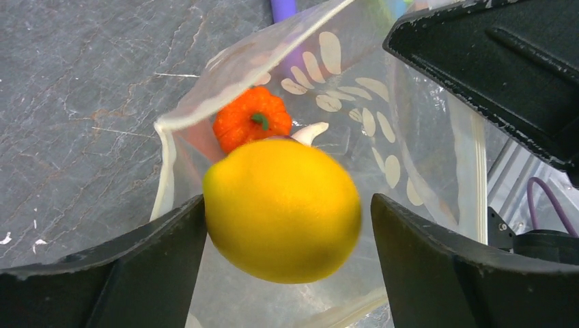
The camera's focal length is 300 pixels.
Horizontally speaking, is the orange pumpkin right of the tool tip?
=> No.
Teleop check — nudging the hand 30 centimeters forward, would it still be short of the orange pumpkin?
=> No.
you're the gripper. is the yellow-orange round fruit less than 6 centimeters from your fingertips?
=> Yes.
